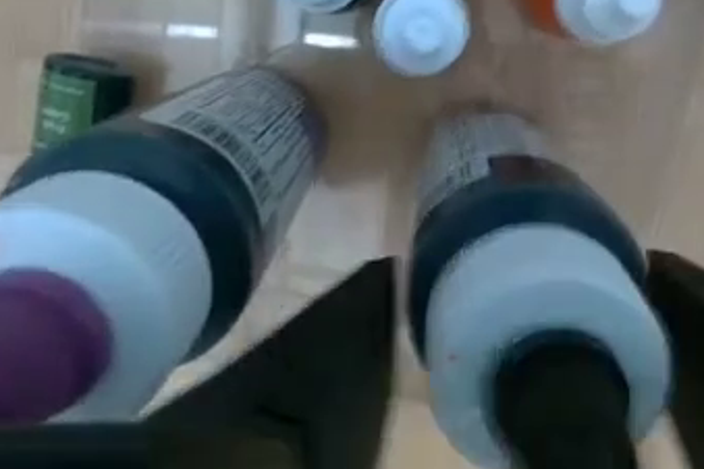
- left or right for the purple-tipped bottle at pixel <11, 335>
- Left.
